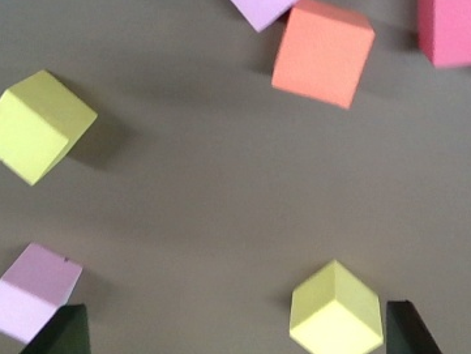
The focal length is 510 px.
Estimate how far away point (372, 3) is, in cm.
40.1
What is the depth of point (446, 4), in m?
0.34
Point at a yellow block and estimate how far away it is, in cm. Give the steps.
Pixel: (335, 314)
Endpoints: (299, 285), (373, 350)
Size in pixels = √((373 − 299)² + (350 − 285)²) = 98 px
Physical size ≈ 9.1 cm
Distance = focal length × physical size / size in pixels = 510 × 9.1 / 98 = 47.4 cm
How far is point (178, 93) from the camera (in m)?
0.45
